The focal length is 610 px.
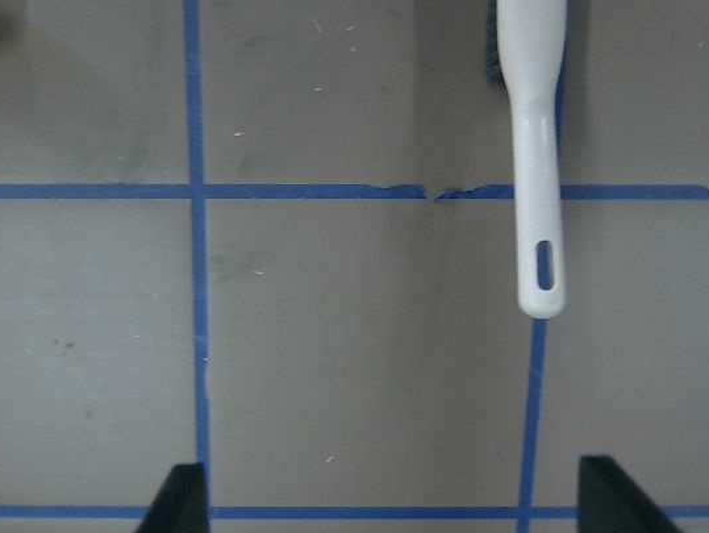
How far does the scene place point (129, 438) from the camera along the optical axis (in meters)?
0.44

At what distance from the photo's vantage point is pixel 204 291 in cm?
42.1

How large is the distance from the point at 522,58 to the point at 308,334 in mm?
225

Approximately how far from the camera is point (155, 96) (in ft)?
1.29

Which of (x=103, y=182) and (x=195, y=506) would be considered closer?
(x=195, y=506)

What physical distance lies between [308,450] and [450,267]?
16.8 centimetres

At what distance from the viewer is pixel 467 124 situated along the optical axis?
403 mm

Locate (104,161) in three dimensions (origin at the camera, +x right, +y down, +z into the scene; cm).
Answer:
(-16.7, -7.0, 40.2)

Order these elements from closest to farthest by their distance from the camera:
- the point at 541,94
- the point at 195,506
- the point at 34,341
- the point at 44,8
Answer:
the point at 195,506
the point at 541,94
the point at 44,8
the point at 34,341

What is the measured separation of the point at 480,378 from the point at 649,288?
0.432 feet

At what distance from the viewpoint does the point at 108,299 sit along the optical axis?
1.381ft

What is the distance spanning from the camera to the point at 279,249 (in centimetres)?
41.7

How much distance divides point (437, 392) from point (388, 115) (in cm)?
19.8

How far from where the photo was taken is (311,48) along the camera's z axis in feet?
1.28

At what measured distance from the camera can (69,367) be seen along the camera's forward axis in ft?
1.41

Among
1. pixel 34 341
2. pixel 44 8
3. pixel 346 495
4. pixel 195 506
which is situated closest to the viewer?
pixel 195 506

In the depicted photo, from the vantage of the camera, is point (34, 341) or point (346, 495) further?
point (346, 495)

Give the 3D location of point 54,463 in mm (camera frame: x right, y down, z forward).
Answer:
(-220, 145, 445)

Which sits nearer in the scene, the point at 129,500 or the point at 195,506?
the point at 195,506

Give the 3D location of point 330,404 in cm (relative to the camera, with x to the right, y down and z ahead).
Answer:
(-1.7, 9.9, 44.0)

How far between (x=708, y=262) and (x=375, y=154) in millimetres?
242

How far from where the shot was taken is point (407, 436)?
44.7 centimetres

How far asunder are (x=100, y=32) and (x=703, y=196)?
1.356 feet
